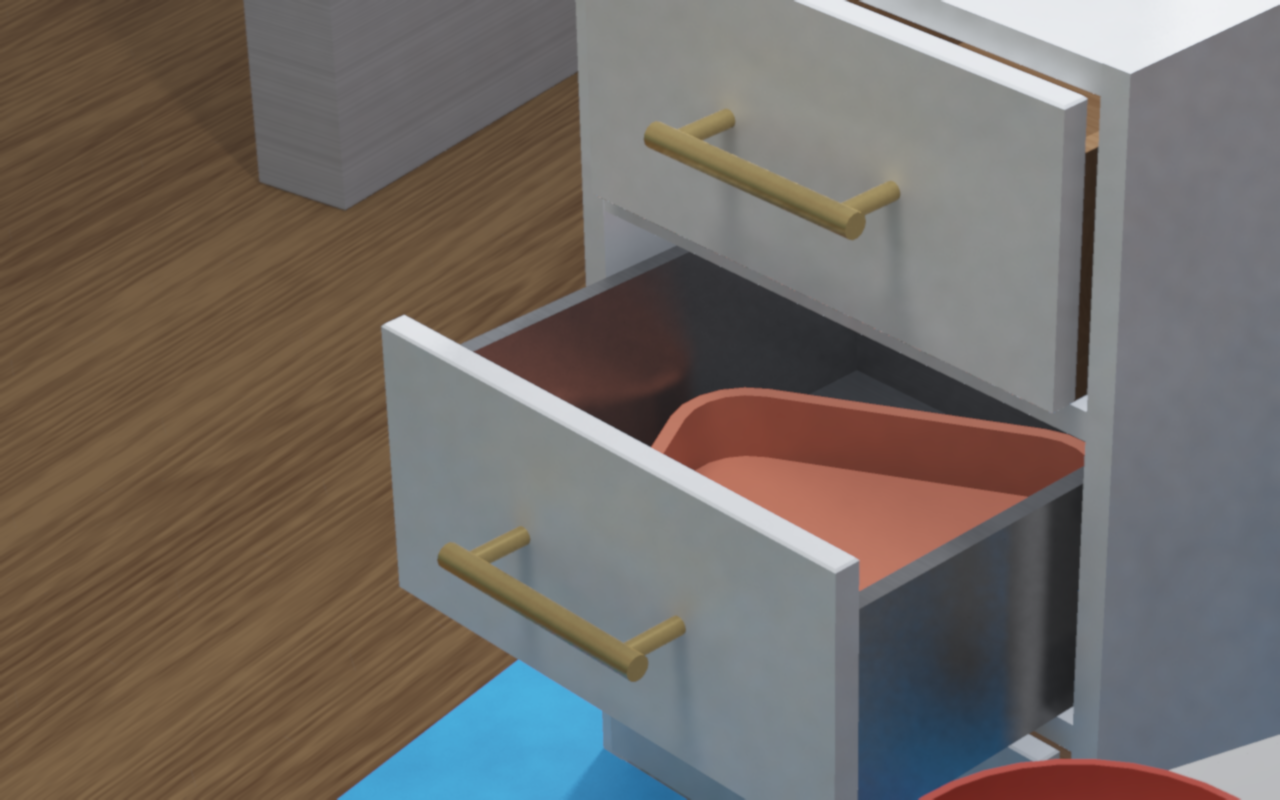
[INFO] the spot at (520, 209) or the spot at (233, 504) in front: the spot at (233, 504)
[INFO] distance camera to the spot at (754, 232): 4.6 feet
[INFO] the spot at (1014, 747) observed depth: 4.6 feet
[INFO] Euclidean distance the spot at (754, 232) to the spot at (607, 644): 0.6 feet
